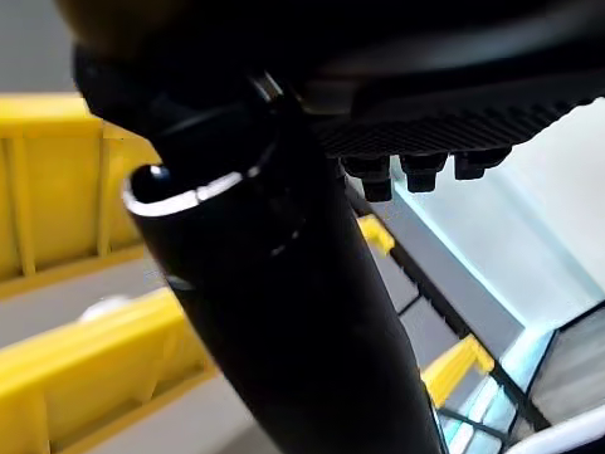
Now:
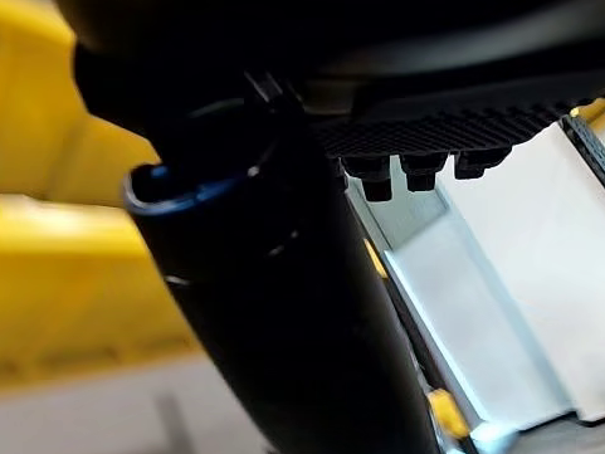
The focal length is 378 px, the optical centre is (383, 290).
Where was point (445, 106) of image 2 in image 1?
on the gripper
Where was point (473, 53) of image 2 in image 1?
on the gripper
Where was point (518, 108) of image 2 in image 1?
on the gripper
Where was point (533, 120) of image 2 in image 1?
on the gripper
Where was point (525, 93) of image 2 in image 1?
on the gripper
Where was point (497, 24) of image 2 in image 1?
on the gripper
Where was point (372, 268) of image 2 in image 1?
on the gripper
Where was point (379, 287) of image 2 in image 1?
on the gripper
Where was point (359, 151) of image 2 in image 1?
on the gripper
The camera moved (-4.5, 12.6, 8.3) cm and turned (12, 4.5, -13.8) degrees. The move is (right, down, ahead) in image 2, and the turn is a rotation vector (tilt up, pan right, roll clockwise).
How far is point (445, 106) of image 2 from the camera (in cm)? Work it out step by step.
Match in image 1: it moves with the camera, so can't triangulate
Depth by eye ≈ 5.7 cm
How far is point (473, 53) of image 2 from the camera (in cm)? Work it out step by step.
Match in image 1: it moves with the camera, so can't triangulate
Depth by eye ≈ 4.8 cm
